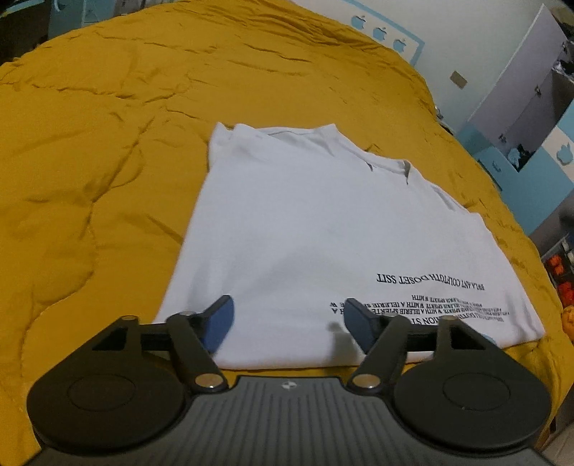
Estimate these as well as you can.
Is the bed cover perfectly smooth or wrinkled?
Wrinkled
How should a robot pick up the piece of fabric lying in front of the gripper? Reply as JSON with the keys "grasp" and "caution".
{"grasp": "pinch a raised fold or edge of the cloth between the fingers", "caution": "lift slowly and avoid catching the cover underneath"}
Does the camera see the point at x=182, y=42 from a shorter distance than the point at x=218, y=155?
no
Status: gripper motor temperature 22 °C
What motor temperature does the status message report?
22 °C
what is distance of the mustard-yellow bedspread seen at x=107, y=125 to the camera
approx. 25.7 cm
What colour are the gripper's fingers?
Black
